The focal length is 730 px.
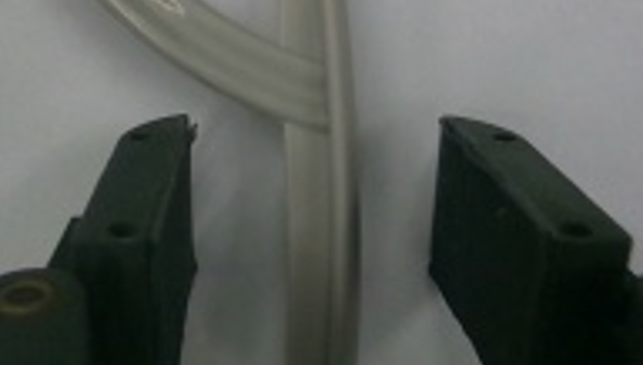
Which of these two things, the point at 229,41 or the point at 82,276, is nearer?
the point at 82,276

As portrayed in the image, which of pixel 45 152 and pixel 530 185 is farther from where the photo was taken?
pixel 45 152

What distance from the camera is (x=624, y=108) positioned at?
12.0 centimetres

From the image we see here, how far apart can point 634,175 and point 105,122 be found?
0.08 meters

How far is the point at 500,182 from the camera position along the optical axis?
0.08 m

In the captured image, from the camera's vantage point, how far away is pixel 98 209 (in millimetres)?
73

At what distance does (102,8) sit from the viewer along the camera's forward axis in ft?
0.37

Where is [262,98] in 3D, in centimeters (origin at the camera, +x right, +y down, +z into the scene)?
(-0.9, -1.3, 10.9)

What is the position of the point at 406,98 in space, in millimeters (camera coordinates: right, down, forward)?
(13, -13, 117)

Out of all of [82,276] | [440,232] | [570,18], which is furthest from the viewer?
[570,18]

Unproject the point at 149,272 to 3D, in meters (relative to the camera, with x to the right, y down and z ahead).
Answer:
(-0.016, 0.008, 0.068)

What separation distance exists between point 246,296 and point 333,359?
16 mm

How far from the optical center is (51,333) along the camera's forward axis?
0.06 m

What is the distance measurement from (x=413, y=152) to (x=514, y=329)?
4.5cm

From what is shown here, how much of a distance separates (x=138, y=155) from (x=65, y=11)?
0.04m

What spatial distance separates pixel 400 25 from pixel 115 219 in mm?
64

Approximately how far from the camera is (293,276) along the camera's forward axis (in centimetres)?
11.1

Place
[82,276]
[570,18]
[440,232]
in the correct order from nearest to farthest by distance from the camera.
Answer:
[82,276] < [440,232] < [570,18]

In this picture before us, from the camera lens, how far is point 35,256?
0.368 feet

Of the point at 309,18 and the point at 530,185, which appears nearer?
the point at 530,185

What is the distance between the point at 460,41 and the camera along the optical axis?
0.12 m

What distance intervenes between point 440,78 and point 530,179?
4.1cm

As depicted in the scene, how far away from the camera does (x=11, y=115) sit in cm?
11.2
